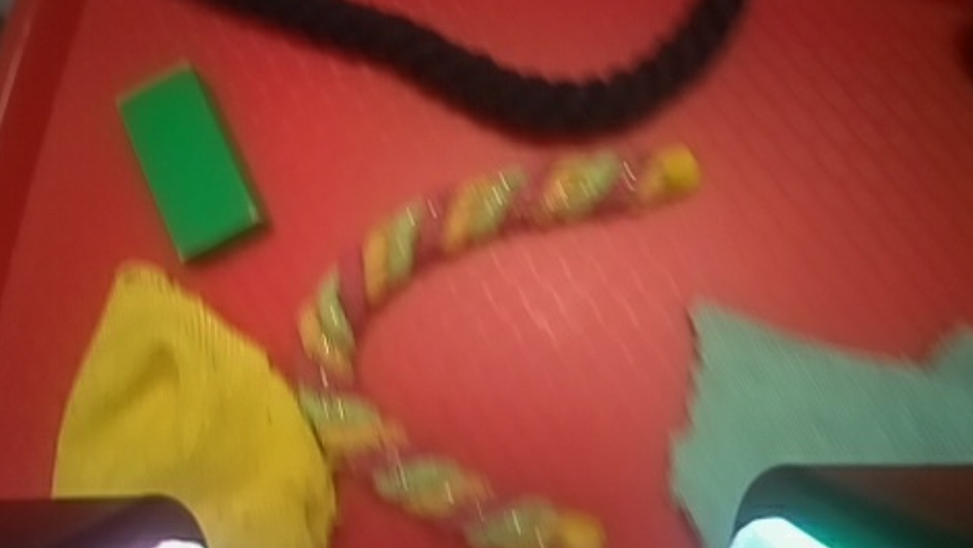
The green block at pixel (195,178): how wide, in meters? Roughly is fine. 0.03m.
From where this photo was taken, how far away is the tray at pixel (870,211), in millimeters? 216mm.
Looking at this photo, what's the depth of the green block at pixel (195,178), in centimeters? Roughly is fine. 22cm.
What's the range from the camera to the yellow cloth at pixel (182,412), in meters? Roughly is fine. 0.20m.
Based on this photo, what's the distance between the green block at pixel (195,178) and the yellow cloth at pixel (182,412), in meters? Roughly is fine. 0.08m.
